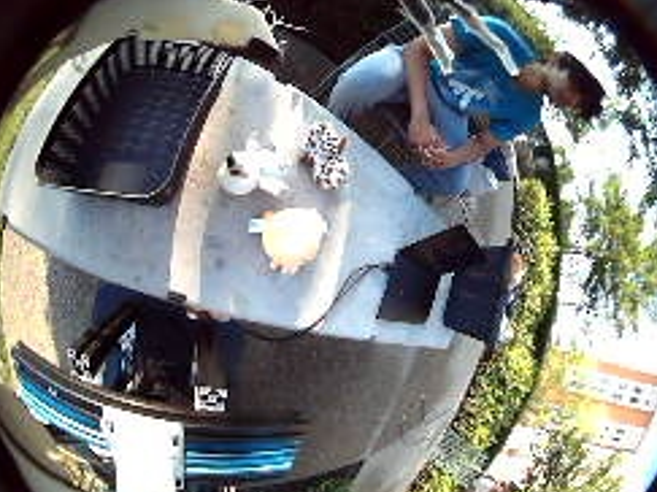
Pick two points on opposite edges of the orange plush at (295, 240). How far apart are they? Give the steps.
True size: about 12.0 cm
Endpoints: (263, 240), (323, 240)
Apparent size = 323 - 263 = 60 px
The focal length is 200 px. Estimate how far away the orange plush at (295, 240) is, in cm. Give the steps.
Distance = focal length * true size / apparent size = 200 * 12.0 / 60 = 40.0 cm
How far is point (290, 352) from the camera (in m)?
1.049
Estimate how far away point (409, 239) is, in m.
0.731
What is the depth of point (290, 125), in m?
0.429
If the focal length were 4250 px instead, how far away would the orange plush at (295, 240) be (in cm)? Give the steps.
Distance = focal length * true size / apparent size = 4250 * 12.0 / 60 = 850.0 cm
